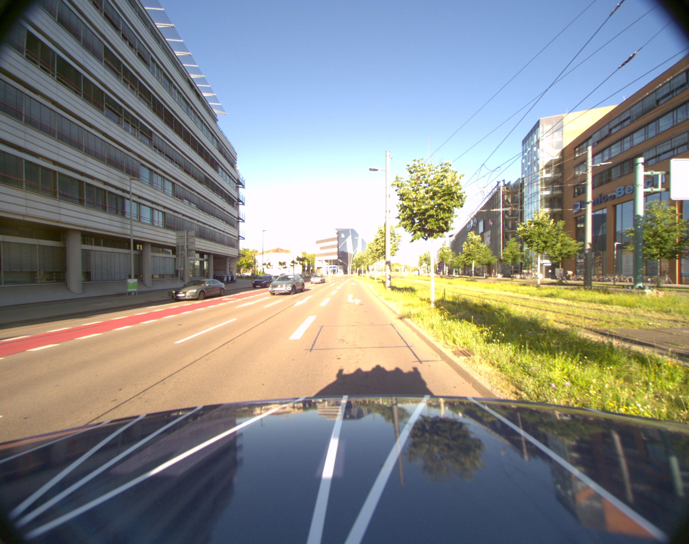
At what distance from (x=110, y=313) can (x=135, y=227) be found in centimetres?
976

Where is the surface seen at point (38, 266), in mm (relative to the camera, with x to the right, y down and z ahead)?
(-16905, -450, 13286)

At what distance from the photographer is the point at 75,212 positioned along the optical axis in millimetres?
14168

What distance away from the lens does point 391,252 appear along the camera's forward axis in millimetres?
19666

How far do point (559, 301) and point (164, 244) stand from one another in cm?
2984

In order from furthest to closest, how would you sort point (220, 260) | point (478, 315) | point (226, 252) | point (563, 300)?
point (220, 260) → point (226, 252) → point (563, 300) → point (478, 315)

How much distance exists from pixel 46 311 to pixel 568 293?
29849 millimetres

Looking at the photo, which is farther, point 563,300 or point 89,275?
point 89,275

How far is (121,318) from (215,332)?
689 centimetres

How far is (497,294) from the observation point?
17.4 metres

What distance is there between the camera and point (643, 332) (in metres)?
6.70

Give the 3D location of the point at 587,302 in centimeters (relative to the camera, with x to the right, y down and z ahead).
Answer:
(1248, 142, 1250)

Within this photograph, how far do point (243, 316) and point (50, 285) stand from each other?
13.2 meters

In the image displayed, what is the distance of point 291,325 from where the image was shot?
7.89 m

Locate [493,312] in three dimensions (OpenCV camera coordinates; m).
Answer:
(5.59, 1.43, 9.14)

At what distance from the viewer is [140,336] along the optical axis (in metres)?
7.07

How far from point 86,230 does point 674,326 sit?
90.6 ft

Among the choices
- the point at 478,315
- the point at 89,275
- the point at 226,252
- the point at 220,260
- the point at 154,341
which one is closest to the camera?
the point at 154,341

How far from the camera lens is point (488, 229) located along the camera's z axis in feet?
230

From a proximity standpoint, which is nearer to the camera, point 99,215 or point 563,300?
point 563,300

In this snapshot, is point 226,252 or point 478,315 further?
point 226,252

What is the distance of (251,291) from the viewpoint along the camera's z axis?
23.8 m

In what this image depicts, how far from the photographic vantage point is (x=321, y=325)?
773 cm
